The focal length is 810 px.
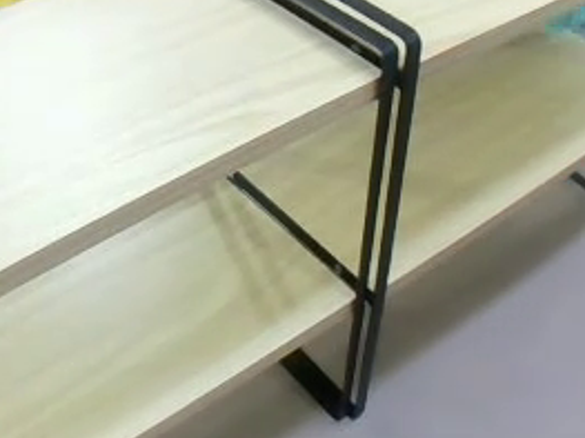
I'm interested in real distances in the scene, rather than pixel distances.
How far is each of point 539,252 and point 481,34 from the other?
1.309 ft

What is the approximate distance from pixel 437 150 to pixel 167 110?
1.031ft

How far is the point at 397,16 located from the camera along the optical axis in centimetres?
42.2

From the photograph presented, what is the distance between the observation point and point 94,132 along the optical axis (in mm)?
379

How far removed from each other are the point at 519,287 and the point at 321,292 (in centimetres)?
29.4

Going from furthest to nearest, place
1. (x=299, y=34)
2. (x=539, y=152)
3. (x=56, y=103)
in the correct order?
(x=539, y=152) → (x=299, y=34) → (x=56, y=103)

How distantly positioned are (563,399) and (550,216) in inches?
8.77

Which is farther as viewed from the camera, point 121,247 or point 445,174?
point 445,174

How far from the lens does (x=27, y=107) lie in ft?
1.288

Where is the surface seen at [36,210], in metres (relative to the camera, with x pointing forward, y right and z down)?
(0.342, -0.111, -0.005)

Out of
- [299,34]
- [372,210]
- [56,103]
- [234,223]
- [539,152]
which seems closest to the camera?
[56,103]

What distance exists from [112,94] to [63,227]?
0.309 ft

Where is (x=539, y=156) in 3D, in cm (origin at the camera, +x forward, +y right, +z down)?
(64.7, 20.4, -5.3)

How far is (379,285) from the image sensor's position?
0.532 m

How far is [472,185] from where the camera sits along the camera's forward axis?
621 mm

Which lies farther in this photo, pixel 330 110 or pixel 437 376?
pixel 437 376

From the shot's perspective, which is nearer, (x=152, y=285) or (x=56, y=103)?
(x=56, y=103)

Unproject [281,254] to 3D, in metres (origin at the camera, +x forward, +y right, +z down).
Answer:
(0.572, -0.008, 0.025)

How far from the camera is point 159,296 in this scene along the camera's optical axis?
1.776ft

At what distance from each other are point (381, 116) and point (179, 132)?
116mm

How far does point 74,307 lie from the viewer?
0.533 meters

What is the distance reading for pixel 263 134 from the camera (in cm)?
38.0

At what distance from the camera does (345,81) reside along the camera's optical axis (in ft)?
1.343
